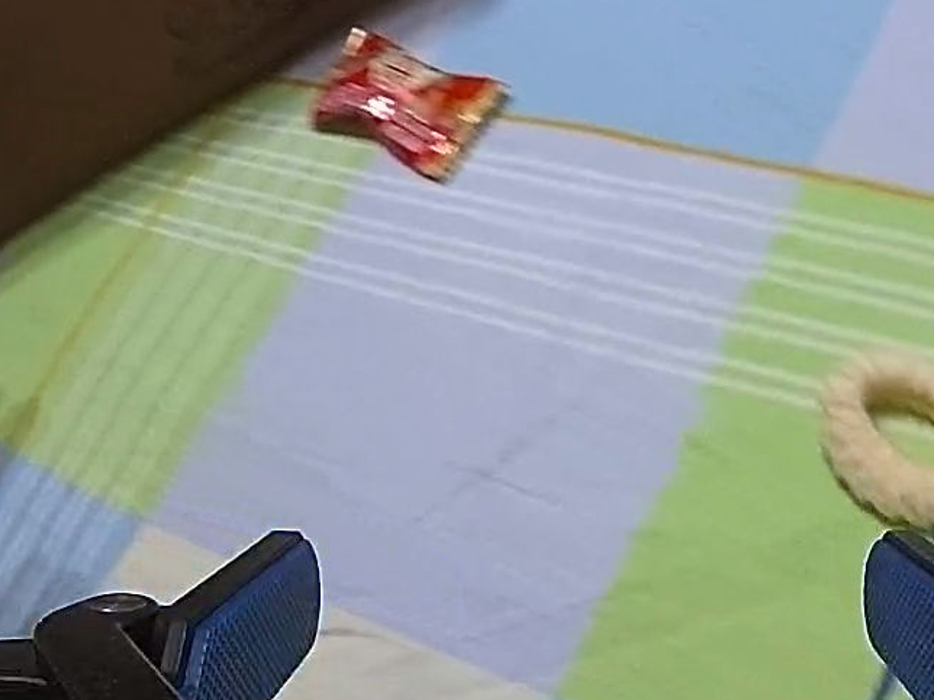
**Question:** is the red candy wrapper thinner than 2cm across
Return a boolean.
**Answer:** False

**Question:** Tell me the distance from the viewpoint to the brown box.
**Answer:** 35.0cm

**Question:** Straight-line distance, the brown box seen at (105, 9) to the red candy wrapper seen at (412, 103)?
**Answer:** 11.8cm

